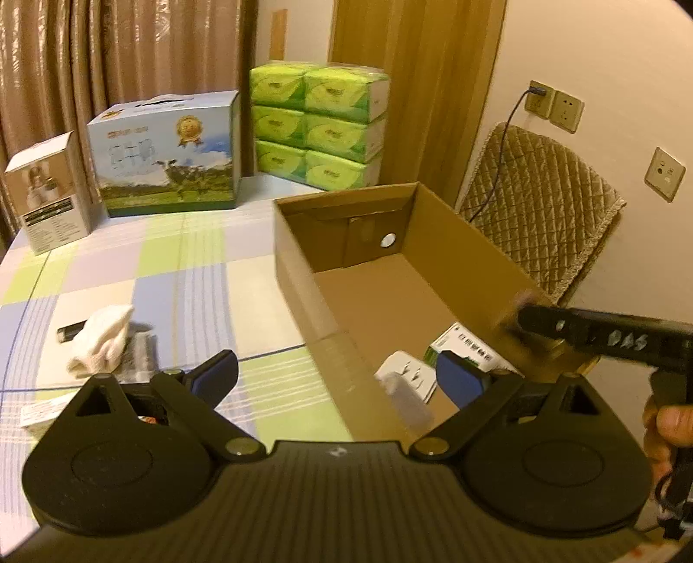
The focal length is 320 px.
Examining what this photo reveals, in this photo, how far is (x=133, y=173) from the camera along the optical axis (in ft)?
1.591

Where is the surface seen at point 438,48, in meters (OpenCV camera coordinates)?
(0.250, -0.567, 0.635)

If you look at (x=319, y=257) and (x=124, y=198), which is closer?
(x=319, y=257)

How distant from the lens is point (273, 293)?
44.1 centimetres

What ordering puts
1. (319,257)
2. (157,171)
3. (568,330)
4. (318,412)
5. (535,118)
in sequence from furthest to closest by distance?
(535,118), (157,171), (319,257), (318,412), (568,330)

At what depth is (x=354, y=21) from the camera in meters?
0.529

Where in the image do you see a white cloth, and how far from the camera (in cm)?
(104, 338), 28.8 cm

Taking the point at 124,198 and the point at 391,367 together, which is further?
the point at 124,198

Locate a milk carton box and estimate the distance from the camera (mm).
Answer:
(169, 152), 479 mm

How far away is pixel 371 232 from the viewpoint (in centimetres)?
46.5

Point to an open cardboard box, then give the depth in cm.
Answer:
[459, 256], 40.7 cm

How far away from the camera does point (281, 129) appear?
0.613 meters

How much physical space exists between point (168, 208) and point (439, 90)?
0.713m

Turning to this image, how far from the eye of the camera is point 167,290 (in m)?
0.419

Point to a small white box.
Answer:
(48, 191)

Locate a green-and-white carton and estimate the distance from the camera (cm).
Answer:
(470, 349), 35.6 cm

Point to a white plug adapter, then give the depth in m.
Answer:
[409,375], 0.323 m

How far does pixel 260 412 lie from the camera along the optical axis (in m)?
0.312

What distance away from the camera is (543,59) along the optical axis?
573 millimetres

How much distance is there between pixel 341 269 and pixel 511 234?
1.789ft

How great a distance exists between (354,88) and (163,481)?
573 mm

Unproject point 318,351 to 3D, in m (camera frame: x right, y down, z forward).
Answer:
(-0.021, 0.079, 0.330)

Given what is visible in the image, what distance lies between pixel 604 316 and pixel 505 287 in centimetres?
21.3
